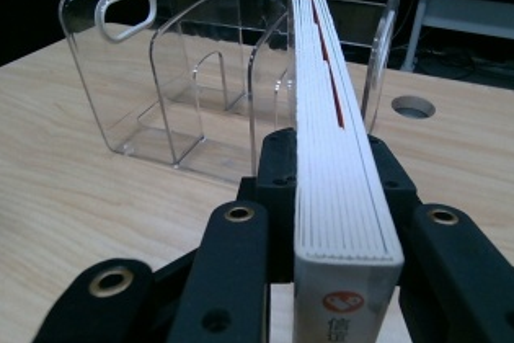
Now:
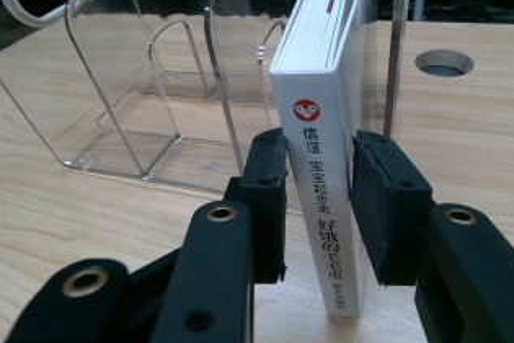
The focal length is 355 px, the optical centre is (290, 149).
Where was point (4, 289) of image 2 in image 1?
[69, 233]
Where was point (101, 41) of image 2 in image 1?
[168, 64]
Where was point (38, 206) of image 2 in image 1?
[90, 178]
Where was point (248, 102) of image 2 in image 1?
[263, 119]
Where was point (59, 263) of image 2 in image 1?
[110, 221]
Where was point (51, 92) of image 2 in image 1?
[112, 92]
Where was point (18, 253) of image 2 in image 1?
[78, 210]
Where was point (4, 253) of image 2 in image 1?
[66, 209]
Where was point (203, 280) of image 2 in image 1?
on the gripper
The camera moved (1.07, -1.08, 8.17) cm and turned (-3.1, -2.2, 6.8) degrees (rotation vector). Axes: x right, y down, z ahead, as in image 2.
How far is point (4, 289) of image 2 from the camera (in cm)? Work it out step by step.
Match in image 1: (69, 233)
Lens distortion: small
Corrected for the turn = (69, 233) rotated by (3.1, 2.2, -6.8) degrees = (100, 235)
Shift in x = 100 - 4 = 96 px
Pixels from centre = 100 - 290 = -190 px
Depth = (focal length · move right - pixels from centre · move ahead) / shift = (355 · 1.07 - (-190) · 8.17) / 96 = (379.85 - (-1552.3)) / 96 = 1932.15 / 96 = 20.1 cm
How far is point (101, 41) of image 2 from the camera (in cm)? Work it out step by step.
Match in image 1: (168, 64)
Lens distortion: small
Corrected for the turn = (168, 64) rotated by (3.1, 2.2, -6.8) degrees = (171, 59)
Shift in x = 171 - 101 = 70 px
Pixels from centre = 171 - 290 = -119 px
Depth = (focal length · move right - pixels from centre · move ahead) / shift = (355 · 1.07 - (-119) · 8.17) / 70 = (379.85 - (-972.23)) / 70 = 1352.08 / 70 = 19.3 cm
